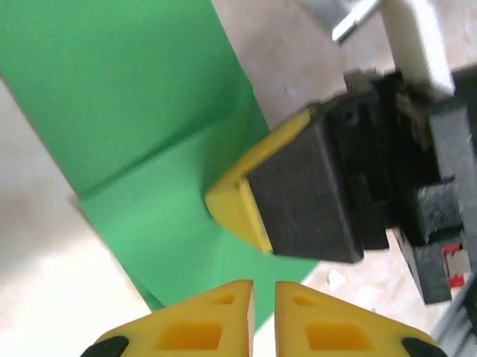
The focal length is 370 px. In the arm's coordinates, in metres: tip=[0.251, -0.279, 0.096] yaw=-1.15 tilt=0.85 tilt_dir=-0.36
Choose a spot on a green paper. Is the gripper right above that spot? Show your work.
Green paper: pixel (98, 27)
Going straight down, the gripper lands at: (145, 261)
Error right in the picture ≈ -0.024 m
Error up in the picture ≈ 0.095 m
Picture right, in the arm's axes = (cos(yaw), sin(yaw)) = (cos(-1.15), sin(-1.15)) = (0.408, -0.913)
Picture up, in the arm's axes = (-sin(yaw), cos(yaw)) = (0.913, 0.408)
Move = error right × picture right + error up × picture up = -0.024 × (0.408, -0.913) + 0.095 × (0.913, 0.408) = (0.077, 0.061) m
New position = tip + move = (0.251, -0.279) + (0.077, 0.061) = (0.328, -0.218) m
Length of the move = √(0.077² + 0.061²) = 0.098 m
Lined up (within 0.02 m)? 0.098 ≥ 0.02, so no
